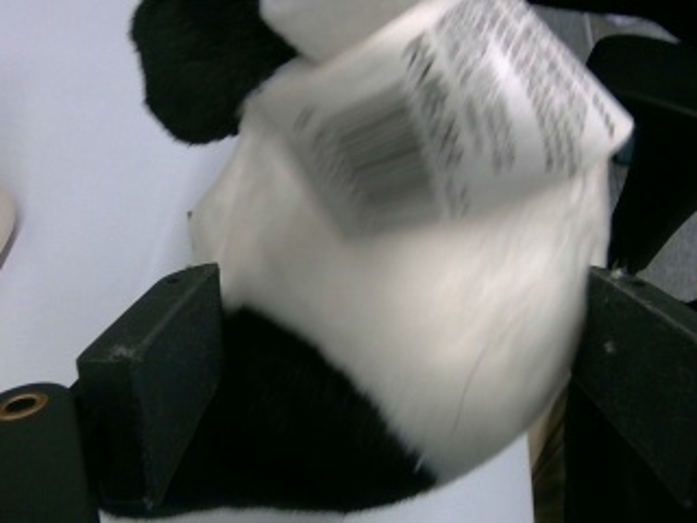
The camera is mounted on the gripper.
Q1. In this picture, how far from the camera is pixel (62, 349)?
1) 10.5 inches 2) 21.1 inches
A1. 1) 10.5 inches

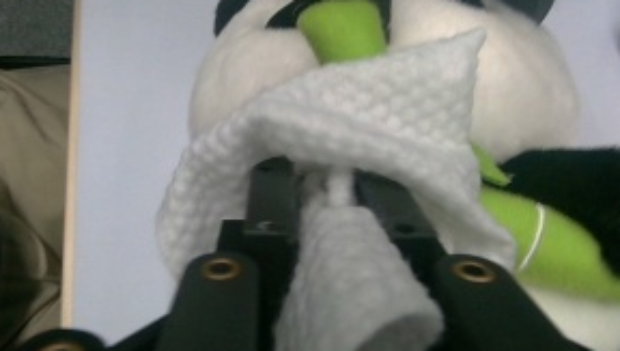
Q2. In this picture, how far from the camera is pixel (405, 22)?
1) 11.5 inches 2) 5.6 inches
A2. 2) 5.6 inches

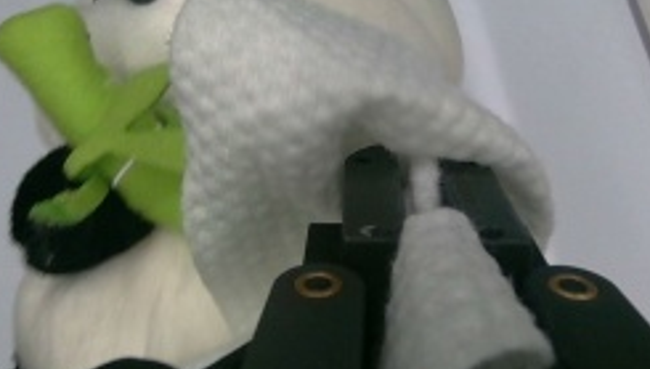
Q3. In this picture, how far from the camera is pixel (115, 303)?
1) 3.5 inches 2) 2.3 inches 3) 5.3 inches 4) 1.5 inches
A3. 3) 5.3 inches

